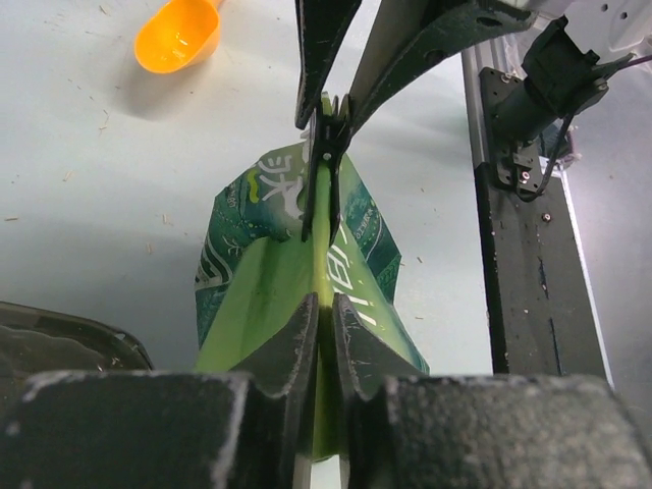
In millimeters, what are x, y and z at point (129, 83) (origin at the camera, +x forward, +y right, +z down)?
(390, -197, -163)

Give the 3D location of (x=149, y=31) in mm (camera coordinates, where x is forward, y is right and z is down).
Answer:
(371, -170, -204)

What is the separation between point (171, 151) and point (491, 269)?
0.352m

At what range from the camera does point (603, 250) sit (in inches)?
19.39

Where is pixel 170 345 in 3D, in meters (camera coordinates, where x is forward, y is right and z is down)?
(0.307, -0.123, 0.076)

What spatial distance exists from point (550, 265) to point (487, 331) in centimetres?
12.7

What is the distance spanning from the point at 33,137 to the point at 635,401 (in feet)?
2.082

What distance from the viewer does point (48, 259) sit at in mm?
306

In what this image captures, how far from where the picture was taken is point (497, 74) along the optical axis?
55.8 centimetres

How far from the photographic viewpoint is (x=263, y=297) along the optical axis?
0.201 meters

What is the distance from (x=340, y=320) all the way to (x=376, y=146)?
36.4 cm

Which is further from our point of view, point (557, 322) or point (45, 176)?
point (557, 322)

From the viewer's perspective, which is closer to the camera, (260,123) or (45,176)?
(45,176)

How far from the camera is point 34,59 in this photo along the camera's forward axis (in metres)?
0.370

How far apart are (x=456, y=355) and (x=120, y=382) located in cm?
37.8

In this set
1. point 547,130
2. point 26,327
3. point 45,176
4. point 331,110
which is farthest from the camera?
point 547,130

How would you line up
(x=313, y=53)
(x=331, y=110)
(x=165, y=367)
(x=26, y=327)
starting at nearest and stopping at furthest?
(x=313, y=53) < (x=331, y=110) < (x=26, y=327) < (x=165, y=367)

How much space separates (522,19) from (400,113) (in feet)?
1.218

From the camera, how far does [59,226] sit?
0.318 metres

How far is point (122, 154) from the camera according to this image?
359 millimetres

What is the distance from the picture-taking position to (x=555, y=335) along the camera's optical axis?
0.416m

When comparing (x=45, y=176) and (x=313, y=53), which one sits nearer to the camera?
(x=313, y=53)

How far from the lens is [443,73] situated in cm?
54.3
